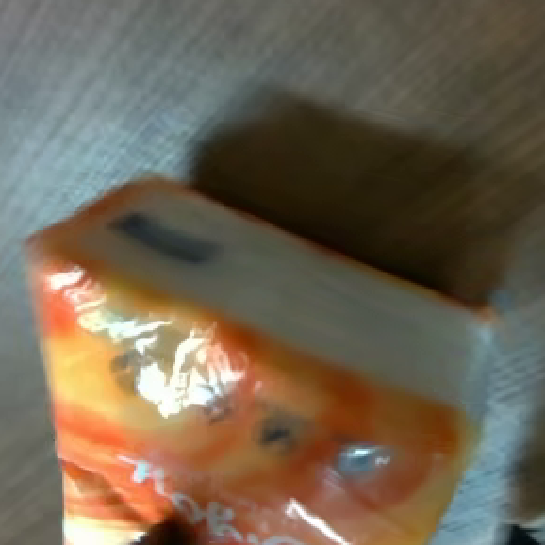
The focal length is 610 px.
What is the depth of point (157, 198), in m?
0.08
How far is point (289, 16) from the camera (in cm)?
7.2
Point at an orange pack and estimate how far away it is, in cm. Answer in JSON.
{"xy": [253, 423], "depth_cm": 6.7}
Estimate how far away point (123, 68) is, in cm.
8.2
